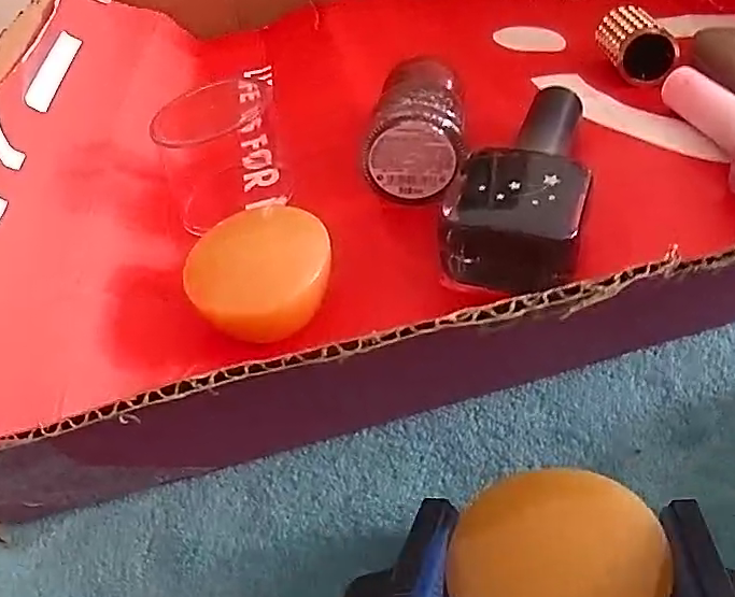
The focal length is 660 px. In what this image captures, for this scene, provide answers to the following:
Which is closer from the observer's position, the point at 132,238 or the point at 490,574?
the point at 490,574

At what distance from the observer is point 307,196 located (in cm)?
20.3

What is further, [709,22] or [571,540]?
[709,22]

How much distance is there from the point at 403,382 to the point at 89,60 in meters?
0.211

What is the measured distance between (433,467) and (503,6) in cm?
24.7

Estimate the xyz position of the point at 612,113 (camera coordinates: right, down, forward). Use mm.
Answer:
(81, -65, 211)

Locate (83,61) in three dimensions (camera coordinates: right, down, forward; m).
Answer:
(-0.122, -0.096, 0.245)

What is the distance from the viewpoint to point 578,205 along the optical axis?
15.1cm

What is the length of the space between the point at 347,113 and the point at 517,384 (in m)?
0.130

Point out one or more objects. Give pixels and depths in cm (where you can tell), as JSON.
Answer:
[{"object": "clear cup", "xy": [217, 155]}, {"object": "cardboard tray", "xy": [368, 383], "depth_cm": 11.7}, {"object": "studded cap", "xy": [639, 44], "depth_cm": 22.1}, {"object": "glitter bottle", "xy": [417, 128], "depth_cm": 17.3}]

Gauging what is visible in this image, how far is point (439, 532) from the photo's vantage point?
10.6 centimetres

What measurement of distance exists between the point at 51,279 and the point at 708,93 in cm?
20.7

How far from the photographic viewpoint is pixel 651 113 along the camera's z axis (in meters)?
0.211

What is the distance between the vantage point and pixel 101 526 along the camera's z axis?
13.6 cm

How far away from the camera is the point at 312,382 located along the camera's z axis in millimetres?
111

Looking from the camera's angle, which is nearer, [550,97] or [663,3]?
[550,97]

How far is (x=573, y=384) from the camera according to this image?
142 mm

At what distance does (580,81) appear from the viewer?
9.19 inches
